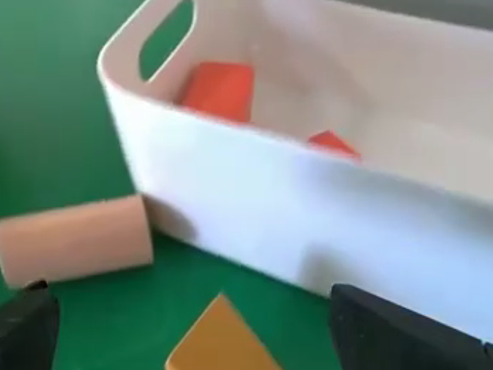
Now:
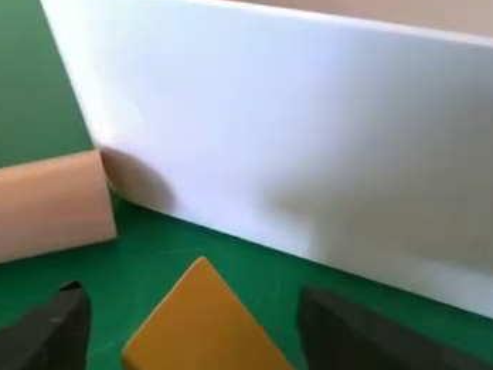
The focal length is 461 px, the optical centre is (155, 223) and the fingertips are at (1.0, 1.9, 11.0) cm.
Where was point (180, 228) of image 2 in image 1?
[200, 258]
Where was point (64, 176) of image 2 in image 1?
[118, 218]
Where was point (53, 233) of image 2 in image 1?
[106, 261]
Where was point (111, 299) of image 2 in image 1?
[148, 312]
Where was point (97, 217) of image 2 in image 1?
[140, 250]
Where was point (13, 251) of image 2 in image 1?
[75, 273]
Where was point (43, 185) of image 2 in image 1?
[100, 224]
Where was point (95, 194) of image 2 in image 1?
[140, 233]
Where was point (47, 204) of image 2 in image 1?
[103, 240]
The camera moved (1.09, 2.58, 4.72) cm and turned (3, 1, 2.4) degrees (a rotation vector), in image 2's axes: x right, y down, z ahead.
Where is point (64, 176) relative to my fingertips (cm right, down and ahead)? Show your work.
Match in image 1: (118, 218)
Lens distortion: small
Without the rotation = (118, 218) rotated by (-3, -1, -2.4) degrees = (110, 244)
Parallax in y = 244 - 176 = 68 px
Pixels from centre = 244 - 223 = 21 px
Depth = (focal length * move down - pixels from centre * move ahead) / parallax = (461 * 2.58 - 21 * 4.72) / 68 = (1189.38 - 99.12) / 68 = 1090.26 / 68 = 16.0 cm
Right of the camera = (x - centre x) * depth / focal length = (64 - 155) * 16.0 / 461 = -3.2 cm
Down from the camera = (y - centre y) * depth / focal length = (176 - 223) * 16.0 / 461 = -1.6 cm
From the fingertips = (right, down, depth) - fingertips = (-3.2, -1.6, 16.0) - (1.0, 1.9, 11.0) = (-4.2, -3.5, 5.0) cm
Would the fingertips close on that exact spot? no
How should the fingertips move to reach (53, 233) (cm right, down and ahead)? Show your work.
Match in image 1: (106, 261)
Lens distortion: small
Without the rotation = (106, 261) rotated by (-3, -1, -2.4) degrees = (100, 288)
Parallax in y = 288 - 233 = 55 px
Pixels from centre = 288 - 223 = 65 px
Depth = (focal length * move down - pixels from centre * move ahead) / parallax = (461 * 2.58 - 65 * 4.72) / 55 = (1189.38 - 306.8) / 55 = 882.58 / 55 = 16.0 cm
Right of the camera = (x - centre x) * depth / focal length = (53 - 155) * 16.0 / 461 = -3.5 cm
Down from the camera = (y - centre y) * depth / focal length = (233 - 223) * 16.0 / 461 = 0.3 cm
From the fingertips = (right, down, depth) - fingertips = (-3.5, 0.3, 16.0) - (1.0, 1.9, 11.0) = (-4.5, -1.6, 5.0) cm
Would the fingertips close on that exact spot? no
